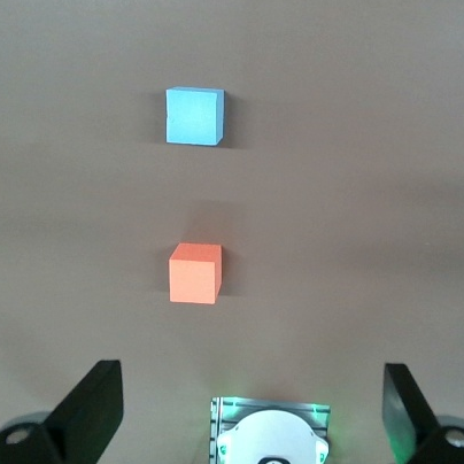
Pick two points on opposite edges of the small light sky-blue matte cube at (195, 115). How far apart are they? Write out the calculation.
Real size ~ 6.5 cm
Edge pixels: (195, 87), (195, 144)
Size in the image = 144 - 87 = 57 px
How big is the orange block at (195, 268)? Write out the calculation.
Real size ~ 8.1 cm
Edge pixels: (195, 244), (195, 302)
Size in the image = 302 - 244 = 58 px
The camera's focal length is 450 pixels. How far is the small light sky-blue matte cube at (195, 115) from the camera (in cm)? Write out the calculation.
Depth = focal length * real size / size in the image = 450 * 6.5 / 57 = 51.3 cm
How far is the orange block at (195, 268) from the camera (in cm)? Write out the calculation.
Depth = focal length * real size / size in the image = 450 * 8.1 / 58 = 62.8 cm
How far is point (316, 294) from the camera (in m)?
0.67
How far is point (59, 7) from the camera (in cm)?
53.6
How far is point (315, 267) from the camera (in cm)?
65.1
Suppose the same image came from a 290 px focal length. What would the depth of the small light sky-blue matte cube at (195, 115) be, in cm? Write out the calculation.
Depth = focal length * real size / size in the image = 290 * 6.5 / 57 = 33.1 cm
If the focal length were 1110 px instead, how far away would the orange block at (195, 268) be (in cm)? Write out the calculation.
Depth = focal length * real size / size in the image = 1110 * 8.1 / 58 = 155.0 cm
